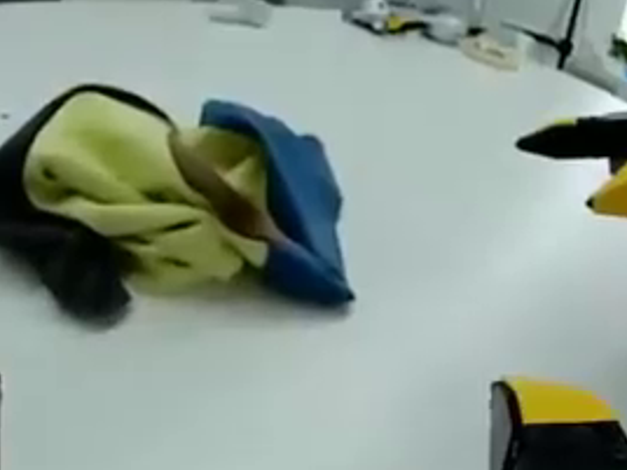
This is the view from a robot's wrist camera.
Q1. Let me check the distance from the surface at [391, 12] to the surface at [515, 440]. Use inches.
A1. Approximately 52.5 inches.

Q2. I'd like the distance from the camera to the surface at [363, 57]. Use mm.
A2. Maybe 933 millimeters.

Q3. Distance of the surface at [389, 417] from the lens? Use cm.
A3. Its depth is about 24.5 centimeters.

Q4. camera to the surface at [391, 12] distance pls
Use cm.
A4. I'd estimate 125.1 centimeters.

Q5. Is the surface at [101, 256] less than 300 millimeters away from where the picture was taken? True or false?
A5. True

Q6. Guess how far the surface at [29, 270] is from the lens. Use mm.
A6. The depth is 258 millimeters.

